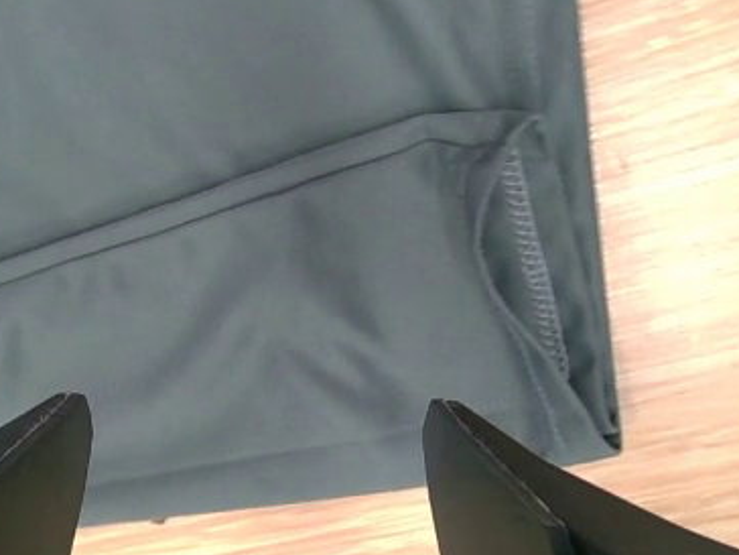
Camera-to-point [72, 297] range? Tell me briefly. It's about 0.296 meters away.
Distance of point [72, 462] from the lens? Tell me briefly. Around 0.129 meters.
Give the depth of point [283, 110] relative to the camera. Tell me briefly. About 0.275 meters.
